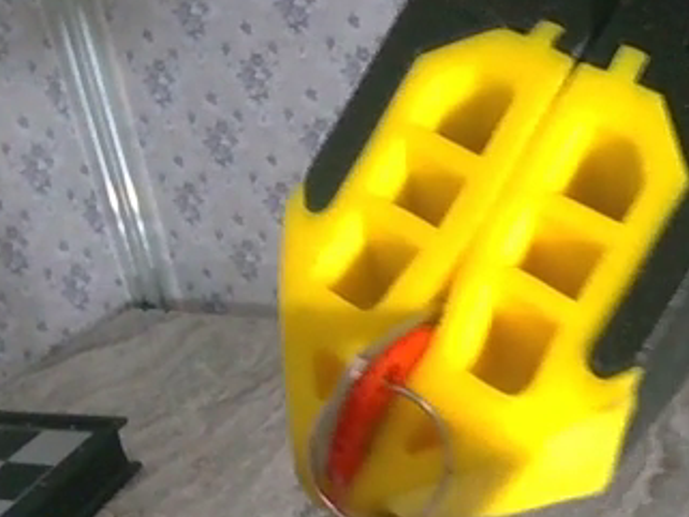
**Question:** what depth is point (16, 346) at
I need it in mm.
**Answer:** About 887 mm.

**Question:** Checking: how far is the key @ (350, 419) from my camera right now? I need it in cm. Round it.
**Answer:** About 10 cm.

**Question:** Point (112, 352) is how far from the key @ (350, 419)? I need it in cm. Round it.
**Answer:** About 79 cm.

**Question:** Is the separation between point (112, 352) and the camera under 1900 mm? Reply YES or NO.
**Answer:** YES.

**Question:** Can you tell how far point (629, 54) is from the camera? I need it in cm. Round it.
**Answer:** About 10 cm.

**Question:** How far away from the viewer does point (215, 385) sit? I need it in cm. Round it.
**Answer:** About 76 cm.

